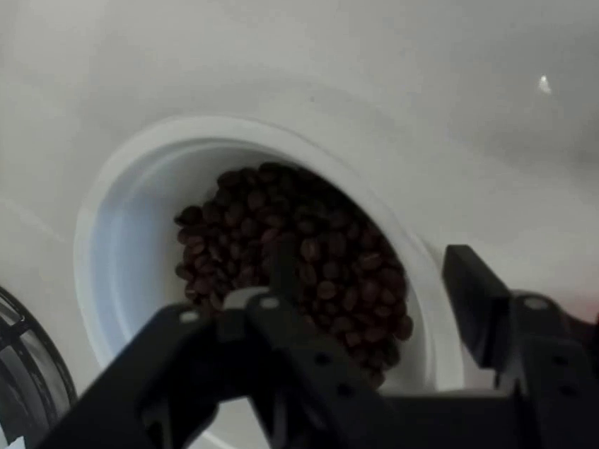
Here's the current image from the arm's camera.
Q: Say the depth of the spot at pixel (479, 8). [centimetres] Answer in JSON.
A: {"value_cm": 16.7}
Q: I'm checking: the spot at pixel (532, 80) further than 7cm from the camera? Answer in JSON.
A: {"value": true}
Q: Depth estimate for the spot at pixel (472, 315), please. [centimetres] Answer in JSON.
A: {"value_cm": 14.5}
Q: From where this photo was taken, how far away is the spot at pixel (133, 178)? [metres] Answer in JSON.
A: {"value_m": 0.192}
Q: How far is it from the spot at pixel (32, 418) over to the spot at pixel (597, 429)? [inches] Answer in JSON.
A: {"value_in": 12.9}
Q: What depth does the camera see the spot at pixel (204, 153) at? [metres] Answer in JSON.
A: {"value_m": 0.192}
